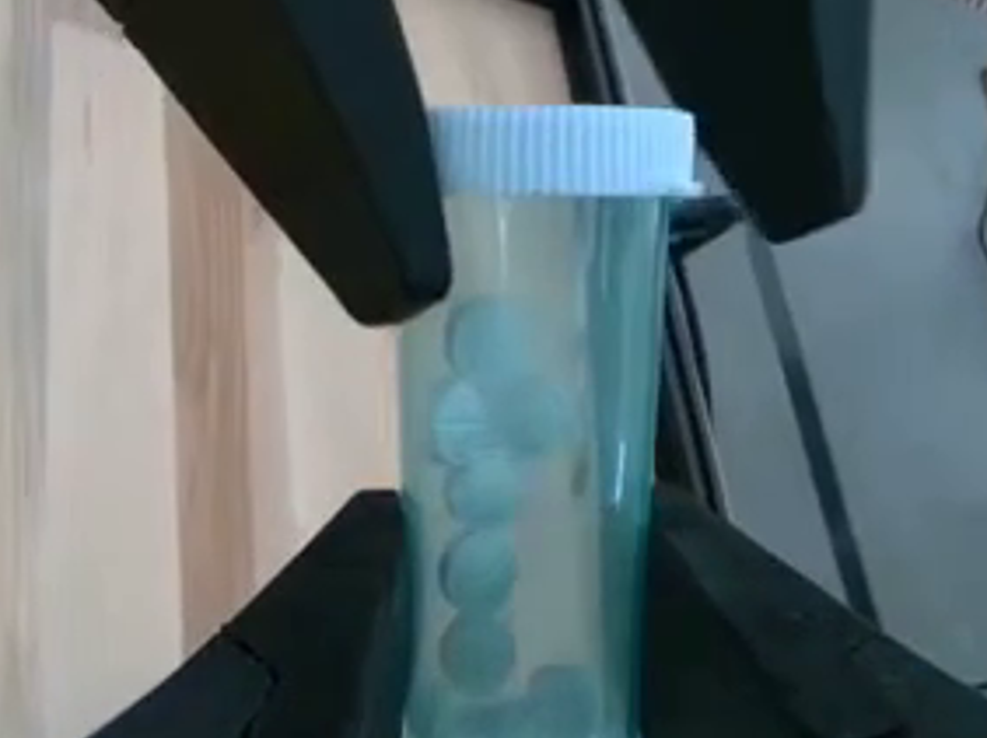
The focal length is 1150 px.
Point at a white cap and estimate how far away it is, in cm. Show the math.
Position in the image: (579, 152)
Edge pixels: (435, 150), (691, 150)
Size in the image = 691 - 435 = 256 px
Real size: about 2.0 cm
Depth = focal length * real size / size in the image = 1150 * 2.0 / 256 = 9.0 cm
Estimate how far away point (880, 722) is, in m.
0.063
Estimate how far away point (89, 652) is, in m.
0.334
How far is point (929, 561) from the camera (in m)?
2.104
